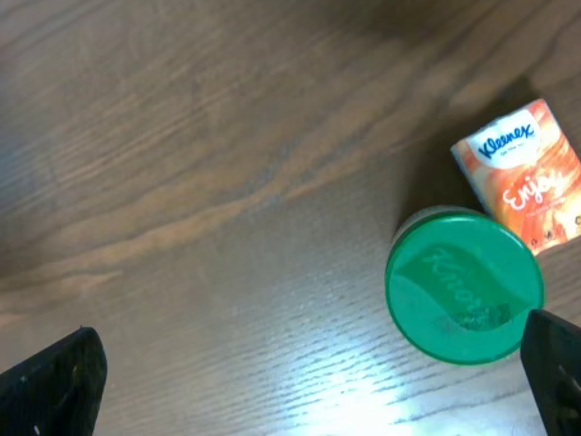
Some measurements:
Operator: Which is nearer to bumping into the top border of the picture: the green lid or the orange Kleenex pack?
Robot: The orange Kleenex pack
Operator: Suppose the image is mirrored across its horizontal midline. Is the orange Kleenex pack then left or right of centre?
Robot: Right
